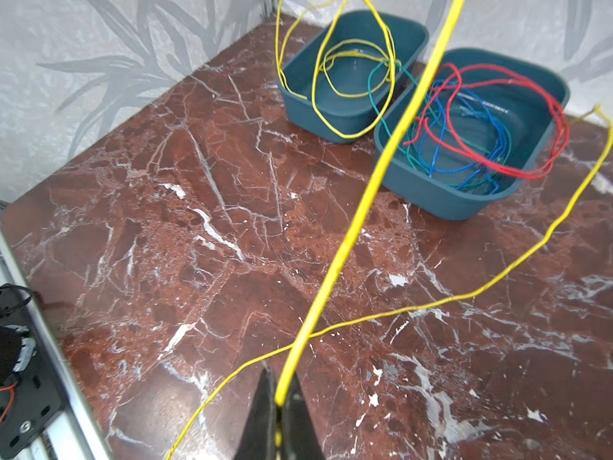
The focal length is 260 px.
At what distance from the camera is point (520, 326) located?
0.995ft

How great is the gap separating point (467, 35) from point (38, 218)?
2.548 feet

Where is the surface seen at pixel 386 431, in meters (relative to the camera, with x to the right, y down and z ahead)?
(0.075, 0.181, 0.258)

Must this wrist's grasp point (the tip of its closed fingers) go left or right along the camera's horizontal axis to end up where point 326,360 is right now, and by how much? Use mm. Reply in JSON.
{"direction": "right", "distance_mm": 33}

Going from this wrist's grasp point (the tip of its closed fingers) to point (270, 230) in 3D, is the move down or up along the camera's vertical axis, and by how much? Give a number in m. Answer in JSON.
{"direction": "up", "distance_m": 0.051}

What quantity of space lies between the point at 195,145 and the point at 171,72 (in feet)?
0.841

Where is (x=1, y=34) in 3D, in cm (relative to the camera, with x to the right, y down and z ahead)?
(-45.4, -27.4, 33.2)

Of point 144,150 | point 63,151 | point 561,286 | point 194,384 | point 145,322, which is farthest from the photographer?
point 63,151

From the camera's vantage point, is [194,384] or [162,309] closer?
[194,384]

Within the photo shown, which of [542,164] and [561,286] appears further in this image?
[542,164]

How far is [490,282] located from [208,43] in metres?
0.699

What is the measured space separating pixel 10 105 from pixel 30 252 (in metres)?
0.240

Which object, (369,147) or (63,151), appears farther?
(63,151)

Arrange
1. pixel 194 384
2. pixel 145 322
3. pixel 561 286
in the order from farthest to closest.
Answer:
1. pixel 561 286
2. pixel 145 322
3. pixel 194 384

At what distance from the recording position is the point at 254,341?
0.293 metres

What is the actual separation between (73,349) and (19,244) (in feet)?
0.685

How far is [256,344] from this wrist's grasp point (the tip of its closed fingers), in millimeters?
216

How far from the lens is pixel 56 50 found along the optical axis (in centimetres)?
38.9

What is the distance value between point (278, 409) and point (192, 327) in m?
0.265

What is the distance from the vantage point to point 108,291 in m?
0.318

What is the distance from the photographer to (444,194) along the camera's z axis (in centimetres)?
31.0

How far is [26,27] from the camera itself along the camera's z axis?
1.149ft

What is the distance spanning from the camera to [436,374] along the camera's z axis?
281 millimetres

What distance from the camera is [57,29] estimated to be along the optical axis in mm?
378

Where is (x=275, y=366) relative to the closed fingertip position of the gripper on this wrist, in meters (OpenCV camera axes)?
(-0.022, 0.089, 0.188)

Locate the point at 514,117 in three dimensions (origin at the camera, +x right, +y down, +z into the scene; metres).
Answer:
(0.302, -0.155, 0.425)

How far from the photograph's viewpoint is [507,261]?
1.104 ft
